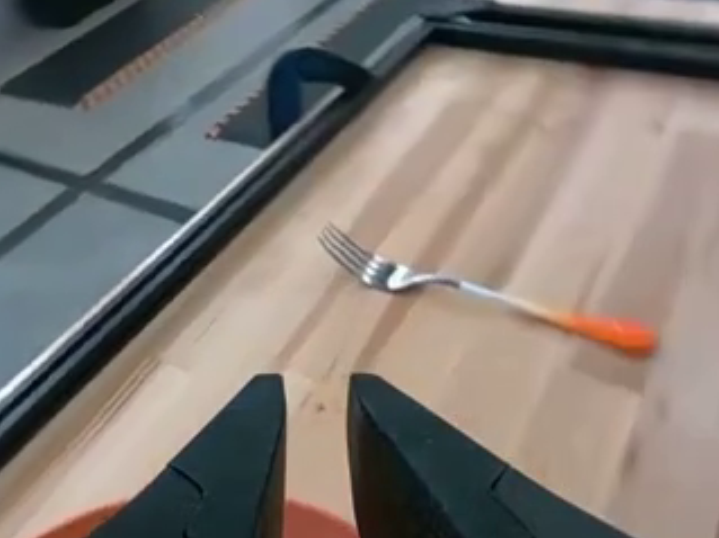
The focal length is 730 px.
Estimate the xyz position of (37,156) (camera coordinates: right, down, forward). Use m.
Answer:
(-1.101, -0.386, 2.371)

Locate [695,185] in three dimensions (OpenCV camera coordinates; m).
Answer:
(0.234, -0.059, 0.553)

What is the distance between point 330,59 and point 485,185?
0.617ft

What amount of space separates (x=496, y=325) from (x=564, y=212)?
0.129 meters

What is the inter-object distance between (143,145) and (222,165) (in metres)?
0.333

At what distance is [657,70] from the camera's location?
68.9 cm

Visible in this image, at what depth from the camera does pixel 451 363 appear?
0.425 metres

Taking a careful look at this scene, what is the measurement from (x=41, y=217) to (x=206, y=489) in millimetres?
2243

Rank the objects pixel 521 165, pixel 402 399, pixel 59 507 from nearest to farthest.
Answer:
pixel 402 399, pixel 59 507, pixel 521 165

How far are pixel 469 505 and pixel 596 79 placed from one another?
675 millimetres

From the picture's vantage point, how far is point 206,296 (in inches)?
18.65

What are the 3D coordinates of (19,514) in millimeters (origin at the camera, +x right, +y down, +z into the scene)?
(-173, 125, 348)

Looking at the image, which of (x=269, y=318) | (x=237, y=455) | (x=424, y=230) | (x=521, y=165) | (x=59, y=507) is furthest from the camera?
(x=521, y=165)

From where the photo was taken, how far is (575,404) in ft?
1.317

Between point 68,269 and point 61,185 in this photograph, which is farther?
point 61,185

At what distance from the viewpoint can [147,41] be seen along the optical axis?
3073 millimetres

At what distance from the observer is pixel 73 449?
0.379 metres

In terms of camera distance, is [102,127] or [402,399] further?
[102,127]

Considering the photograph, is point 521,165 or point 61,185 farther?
point 61,185

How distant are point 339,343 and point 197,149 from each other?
79.68 inches

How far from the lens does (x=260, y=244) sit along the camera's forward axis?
0.513 meters

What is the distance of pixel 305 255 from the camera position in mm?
504

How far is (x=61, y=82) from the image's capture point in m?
2.803
